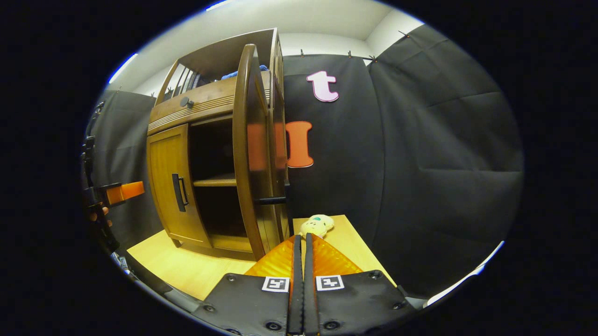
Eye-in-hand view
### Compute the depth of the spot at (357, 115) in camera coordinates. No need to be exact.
36 in

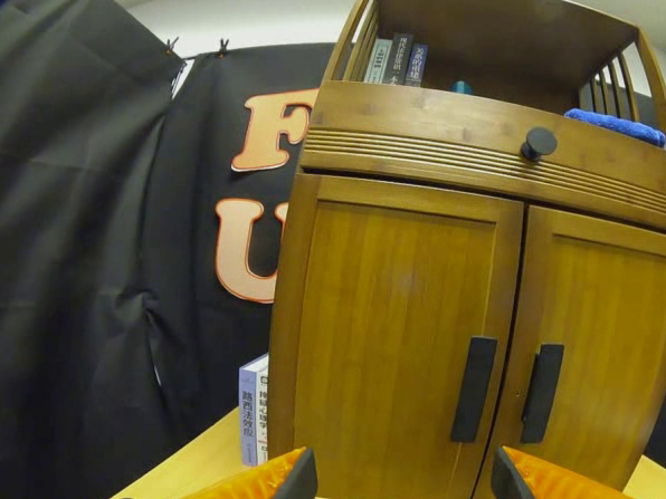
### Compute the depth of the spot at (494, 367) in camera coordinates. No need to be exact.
15 in

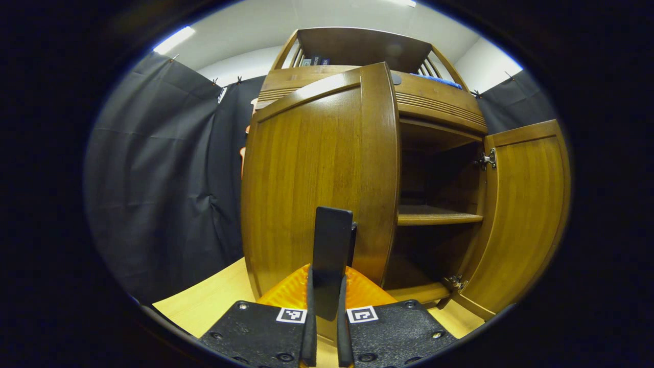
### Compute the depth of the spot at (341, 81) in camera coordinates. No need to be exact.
6 in

